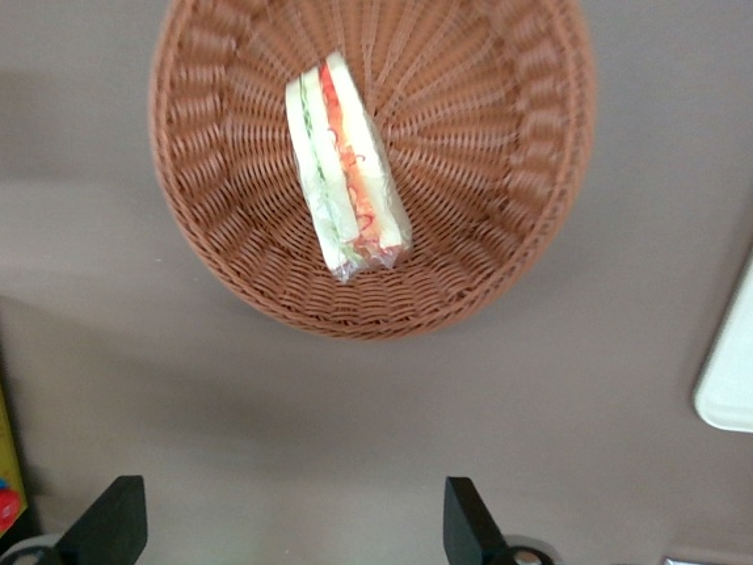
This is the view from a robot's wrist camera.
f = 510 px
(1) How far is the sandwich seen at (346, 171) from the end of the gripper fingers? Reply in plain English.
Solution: Estimated at 20.8 cm.
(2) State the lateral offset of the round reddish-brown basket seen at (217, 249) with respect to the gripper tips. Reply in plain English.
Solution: Close to 7.9 cm to the left.
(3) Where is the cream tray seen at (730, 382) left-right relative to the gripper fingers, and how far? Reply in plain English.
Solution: Should be 35.6 cm to the right.
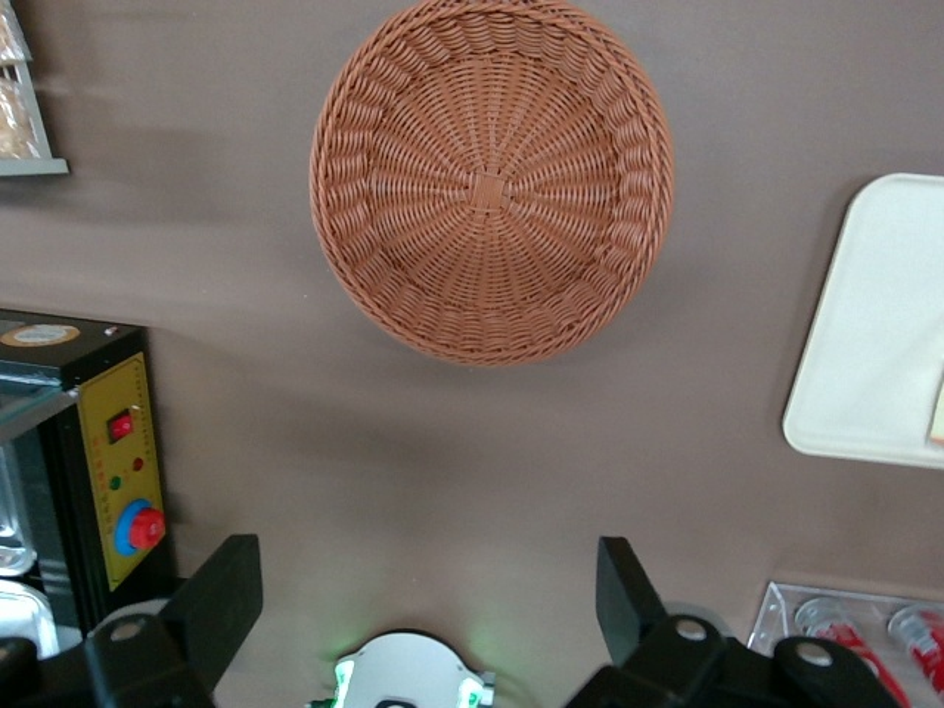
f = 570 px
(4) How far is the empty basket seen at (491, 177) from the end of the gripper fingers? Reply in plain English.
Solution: Estimated at 40.0 cm.
